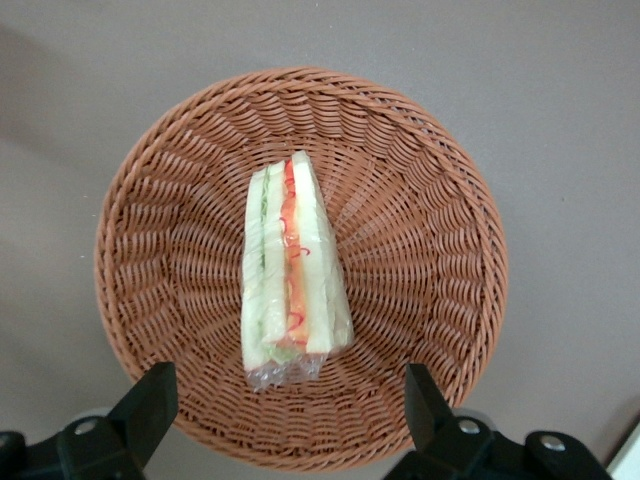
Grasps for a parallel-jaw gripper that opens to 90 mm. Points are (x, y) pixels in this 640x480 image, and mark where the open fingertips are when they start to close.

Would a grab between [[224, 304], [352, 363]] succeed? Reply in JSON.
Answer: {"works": true}

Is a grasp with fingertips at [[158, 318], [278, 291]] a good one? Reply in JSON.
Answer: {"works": false, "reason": "finger_hits_object"}

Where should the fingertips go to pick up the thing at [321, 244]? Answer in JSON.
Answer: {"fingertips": [[230, 317], [354, 288]]}

